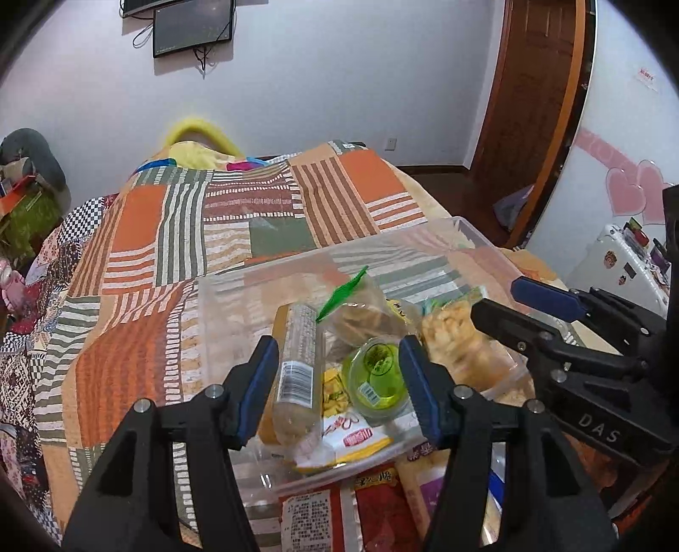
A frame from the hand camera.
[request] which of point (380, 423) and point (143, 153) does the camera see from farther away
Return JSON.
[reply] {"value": "point (143, 153)"}
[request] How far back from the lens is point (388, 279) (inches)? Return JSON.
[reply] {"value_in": 10.9}
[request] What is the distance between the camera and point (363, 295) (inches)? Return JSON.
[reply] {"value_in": 7.7}
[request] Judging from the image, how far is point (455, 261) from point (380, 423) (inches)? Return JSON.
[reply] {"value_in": 8.7}
